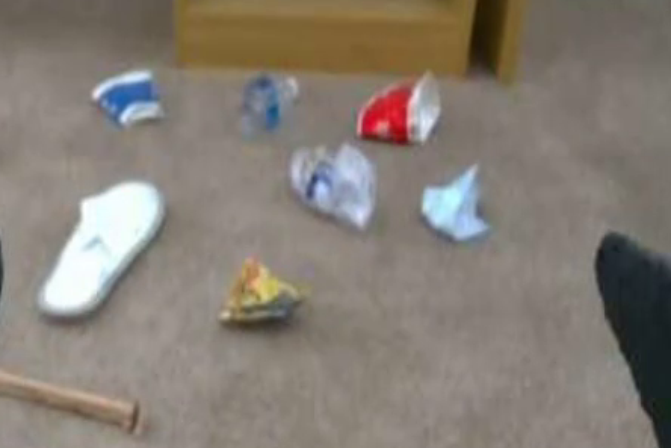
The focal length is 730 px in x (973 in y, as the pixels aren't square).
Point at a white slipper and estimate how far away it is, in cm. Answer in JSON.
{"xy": [123, 217], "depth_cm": 100.7}
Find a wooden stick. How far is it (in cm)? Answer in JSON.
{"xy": [58, 395], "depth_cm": 78.6}
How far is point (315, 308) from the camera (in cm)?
91.4
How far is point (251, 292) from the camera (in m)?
0.887
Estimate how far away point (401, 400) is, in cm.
80.8
